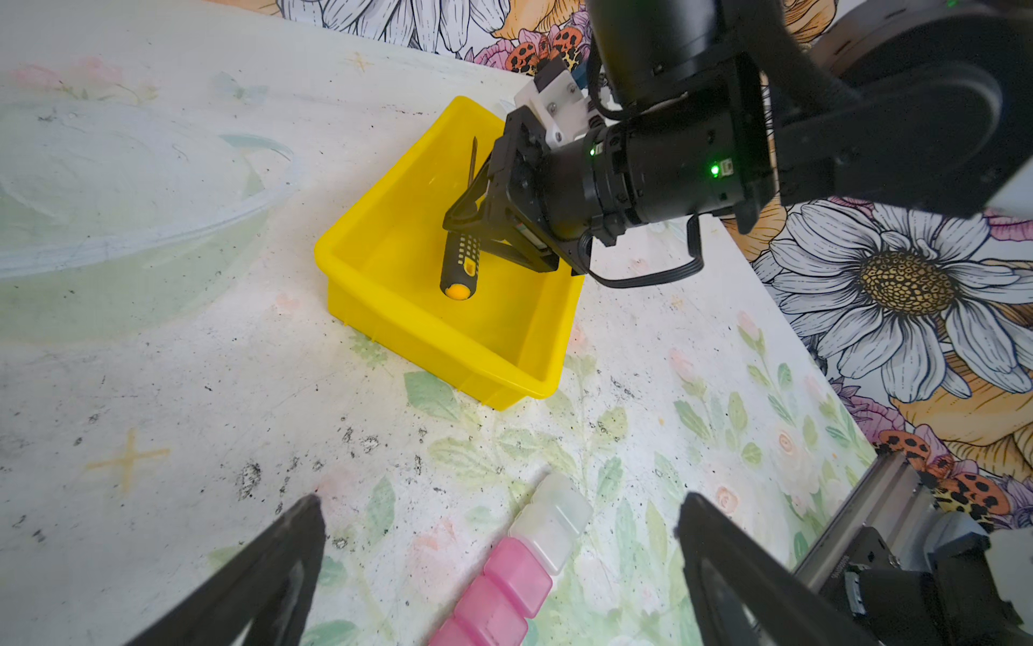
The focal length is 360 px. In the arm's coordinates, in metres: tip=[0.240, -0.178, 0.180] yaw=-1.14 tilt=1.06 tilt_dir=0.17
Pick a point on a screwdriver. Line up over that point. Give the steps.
Screwdriver: at (460, 265)
Where the gripper would land: (398, 532)
Gap right in the image ~ 0.014 m
Gap up in the image ~ 0.164 m
Image right, in the arm's axes = (cos(yaw), sin(yaw)) = (cos(-1.14), sin(-1.14)) = (0.418, -0.909)
Image up, in the arm's axes = (-sin(yaw), cos(yaw)) = (0.909, 0.418)
Move = gap right * image right + gap up * image up = 0.014 * (0.418, -0.909) + 0.164 * (0.909, 0.418) = (0.155, 0.056) m
Target = tip + move = (0.240, -0.178) + (0.155, 0.056) = (0.395, -0.122) m
Length of the move = sqrt(0.155**2 + 0.056**2) = 0.165 m
Lined up to begin with (within 0.02 m)? 0.165 >= 0.02, so no
